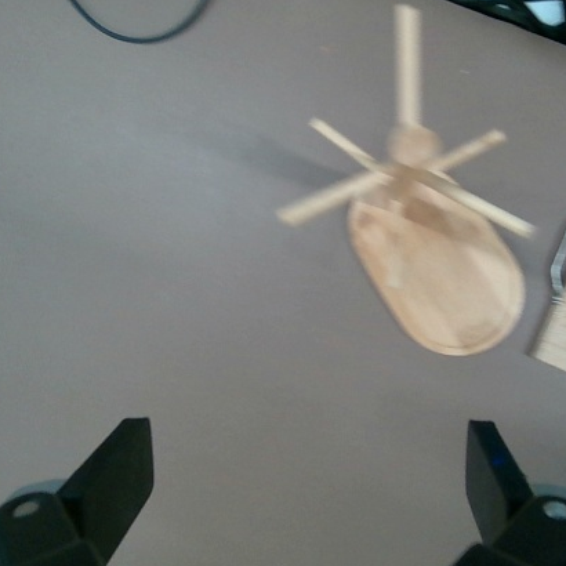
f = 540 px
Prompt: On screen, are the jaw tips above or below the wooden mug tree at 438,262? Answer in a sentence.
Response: In the image, the jaw tips are below the wooden mug tree at 438,262.

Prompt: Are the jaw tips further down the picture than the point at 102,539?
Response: No.

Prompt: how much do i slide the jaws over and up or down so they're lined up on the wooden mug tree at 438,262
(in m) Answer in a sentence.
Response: Relative to where the gripper currently aims, the wooden mug tree at 438,262 lies 0.111 m to the right and 0.012 m up.

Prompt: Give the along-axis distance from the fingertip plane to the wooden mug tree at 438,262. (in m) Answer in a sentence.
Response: Ignoring sideways offset, the wooden mug tree at 438,262 is ahead of the fingertips along the tool axis by 0.409 m.

